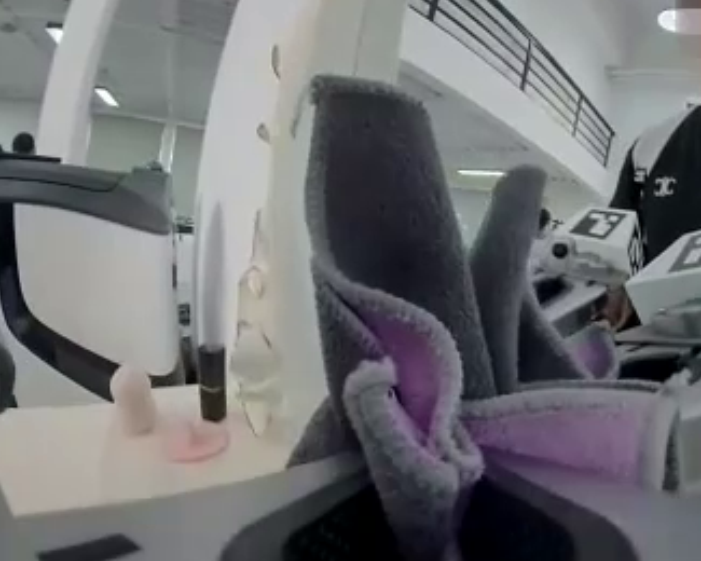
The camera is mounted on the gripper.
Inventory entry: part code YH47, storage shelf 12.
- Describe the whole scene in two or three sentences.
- A fuzzy grey and purple piece of fabric stands up in folds close to the camera. To its left, a pale surface holds a few small items, including a pinkish rounded object and a dark upright one. Behind is a bright indoor space with white walls, ceiling lights, an upper level with a railing, and a person in a black and white top at the right.
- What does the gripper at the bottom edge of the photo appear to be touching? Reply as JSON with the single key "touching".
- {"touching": "fuzzy grey fabric with a purple side"}
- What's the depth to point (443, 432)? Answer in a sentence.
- The camera is separated from point (443, 432) by 8.5 cm.
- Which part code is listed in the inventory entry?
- The part code listed is YH47.
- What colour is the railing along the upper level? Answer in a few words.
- Dark, nearly black
